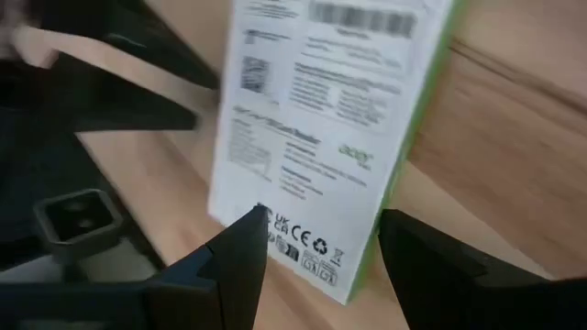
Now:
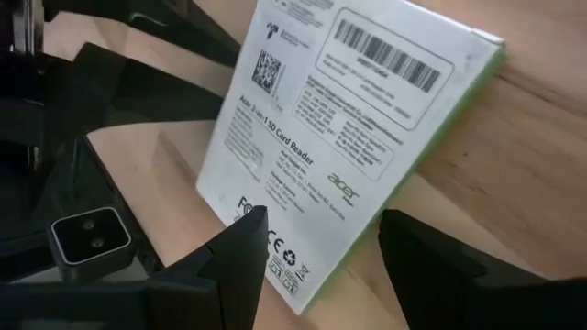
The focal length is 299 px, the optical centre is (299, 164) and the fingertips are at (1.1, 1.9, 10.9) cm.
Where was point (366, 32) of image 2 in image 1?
[337, 5]
